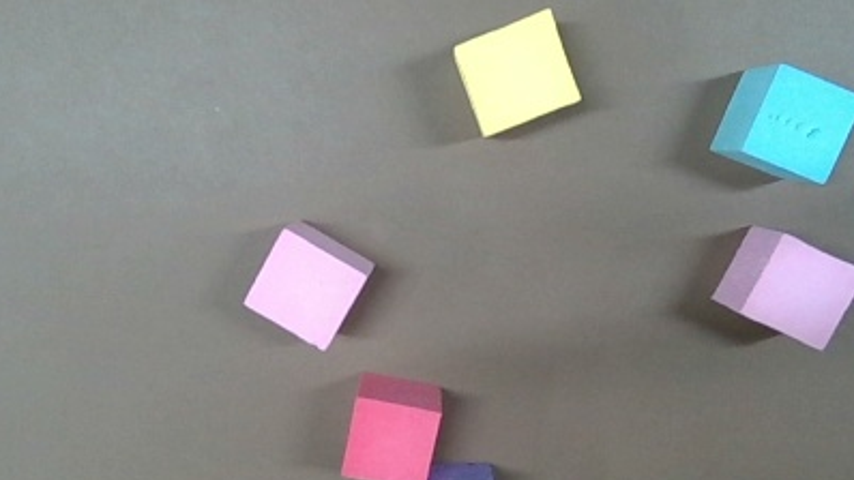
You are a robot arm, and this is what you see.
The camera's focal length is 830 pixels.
If the pink block at pixel (784, 283) is nudged a bit to the left in the camera view, does the horizontal gap between it and the cube at pixel (518, 73) shrink?
[1] no
[2] yes
2
If I'm facing the camera, should I look to my right or left of the pink block at pixel (784, 283) to find the cube at pixel (518, 73)?
[1] right
[2] left
1
Which of the pink block at pixel (784, 283) or the cube at pixel (518, 73) has the larger y coordinate if y increases upward in the image?
[1] the pink block
[2] the cube
2
